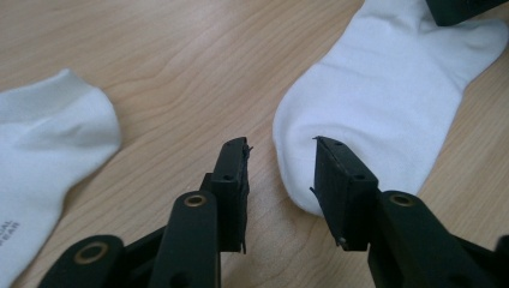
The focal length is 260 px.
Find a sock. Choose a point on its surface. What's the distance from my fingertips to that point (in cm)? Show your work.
Where the fingertips would meet: at (276, 161), depth ≈ 11.4 cm
Sock: at (373, 99), depth ≈ 14.2 cm
Forward = object depth - fingertip depth = 14.2 - 11.4 = 2.8 cm
Right of the fingertips ≈ 5.6 cm
Down from the fingertips ≈ -3.2 cm
Total distance = √(forward² + right² + down²) = √(2.8² + 5.6² + (-3.2)²) = 7.0 cm
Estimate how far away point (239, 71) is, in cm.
16.2
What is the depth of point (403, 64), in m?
0.162
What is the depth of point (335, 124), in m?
0.129
